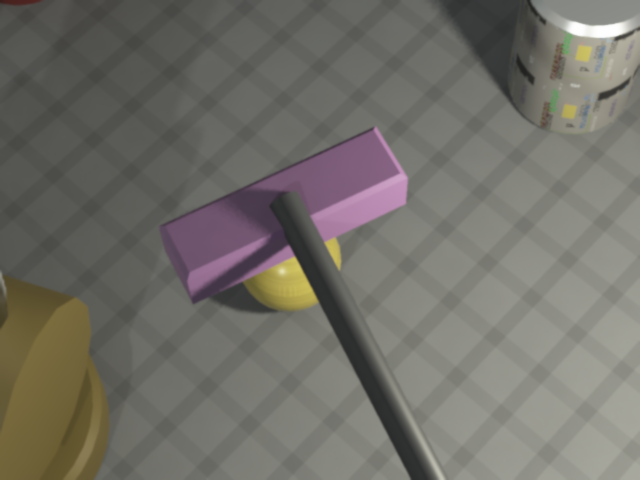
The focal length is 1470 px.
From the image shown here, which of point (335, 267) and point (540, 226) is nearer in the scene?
point (335, 267)

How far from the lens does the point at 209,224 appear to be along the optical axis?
53.5cm

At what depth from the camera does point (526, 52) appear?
0.830m

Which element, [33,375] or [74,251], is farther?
[74,251]

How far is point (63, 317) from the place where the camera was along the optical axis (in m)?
0.695

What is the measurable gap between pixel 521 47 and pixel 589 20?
61mm

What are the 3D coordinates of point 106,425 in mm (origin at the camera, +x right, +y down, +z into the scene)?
(-115, 100, 790)

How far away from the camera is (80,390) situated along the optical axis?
2.545ft

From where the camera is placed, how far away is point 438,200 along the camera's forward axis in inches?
33.87

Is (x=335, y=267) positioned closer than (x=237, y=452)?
Yes

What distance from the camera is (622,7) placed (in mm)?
785

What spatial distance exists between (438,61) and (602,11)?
14.3 centimetres

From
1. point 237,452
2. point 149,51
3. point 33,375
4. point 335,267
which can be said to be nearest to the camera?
point 335,267

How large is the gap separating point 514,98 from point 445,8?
0.268 feet

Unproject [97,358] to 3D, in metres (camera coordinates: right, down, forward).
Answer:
(-0.124, 0.066, 0.821)

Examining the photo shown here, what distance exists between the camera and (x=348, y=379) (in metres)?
0.812

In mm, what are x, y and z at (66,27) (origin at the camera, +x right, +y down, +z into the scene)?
(-158, -133, 920)

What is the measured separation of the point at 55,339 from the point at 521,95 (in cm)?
32.7

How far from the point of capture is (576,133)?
872 mm

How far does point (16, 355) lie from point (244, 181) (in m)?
0.242

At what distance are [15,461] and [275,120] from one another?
289 millimetres

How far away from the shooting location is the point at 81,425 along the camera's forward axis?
76.7 cm

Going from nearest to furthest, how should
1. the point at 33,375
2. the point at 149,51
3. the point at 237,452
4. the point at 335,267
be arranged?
the point at 335,267
the point at 33,375
the point at 237,452
the point at 149,51
